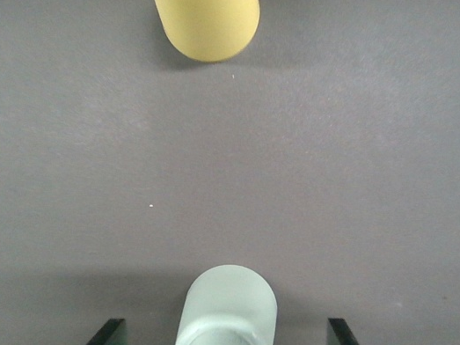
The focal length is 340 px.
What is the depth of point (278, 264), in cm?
27.4
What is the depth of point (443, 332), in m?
0.275
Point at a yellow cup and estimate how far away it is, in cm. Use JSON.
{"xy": [209, 29], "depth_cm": 22.4}
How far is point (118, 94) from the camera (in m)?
0.268
